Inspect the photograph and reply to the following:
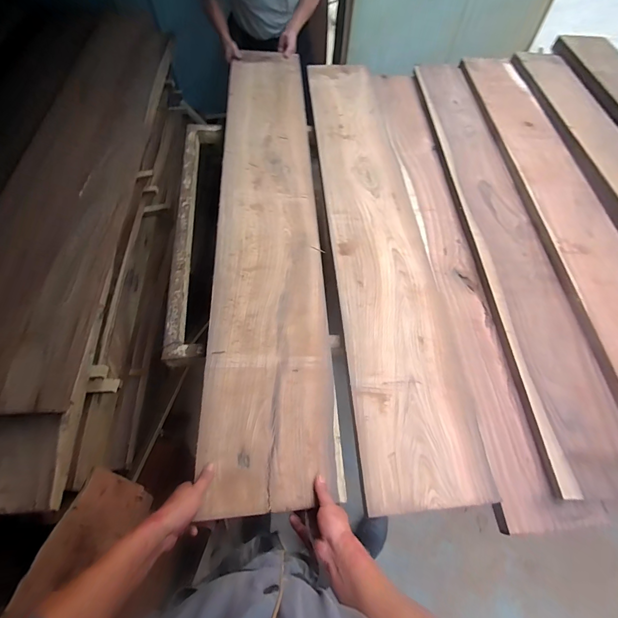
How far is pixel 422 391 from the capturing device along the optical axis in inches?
31.88

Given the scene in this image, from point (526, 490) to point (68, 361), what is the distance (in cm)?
113.4

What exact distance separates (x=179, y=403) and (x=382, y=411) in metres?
0.850

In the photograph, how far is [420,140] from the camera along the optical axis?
1277 millimetres

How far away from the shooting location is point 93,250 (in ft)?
3.136

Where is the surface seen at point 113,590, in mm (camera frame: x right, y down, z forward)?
(-261, 376, 429)

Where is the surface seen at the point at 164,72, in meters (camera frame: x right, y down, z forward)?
(-0.654, -1.069, 1.451)

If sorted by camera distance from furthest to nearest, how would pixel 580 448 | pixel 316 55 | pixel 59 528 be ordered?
pixel 316 55 → pixel 580 448 → pixel 59 528

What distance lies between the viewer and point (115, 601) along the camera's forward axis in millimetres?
430

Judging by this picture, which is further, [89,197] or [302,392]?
[89,197]

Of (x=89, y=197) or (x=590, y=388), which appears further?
(x=89, y=197)

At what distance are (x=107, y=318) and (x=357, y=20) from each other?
2.024 meters

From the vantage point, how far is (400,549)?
4.387 feet

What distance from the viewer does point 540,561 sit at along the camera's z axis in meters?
1.418

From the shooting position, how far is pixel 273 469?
25.93 inches

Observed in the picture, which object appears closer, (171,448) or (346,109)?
(171,448)

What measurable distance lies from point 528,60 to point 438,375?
5.775 ft

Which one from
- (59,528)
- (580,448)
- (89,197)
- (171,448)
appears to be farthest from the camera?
(171,448)

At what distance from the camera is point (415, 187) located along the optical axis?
3.842ft

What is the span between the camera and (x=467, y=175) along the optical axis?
1179 mm

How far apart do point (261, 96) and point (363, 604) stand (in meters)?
1.563

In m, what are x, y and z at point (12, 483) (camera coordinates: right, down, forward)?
(-0.663, 0.391, 0.717)

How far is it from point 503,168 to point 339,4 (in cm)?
134.2
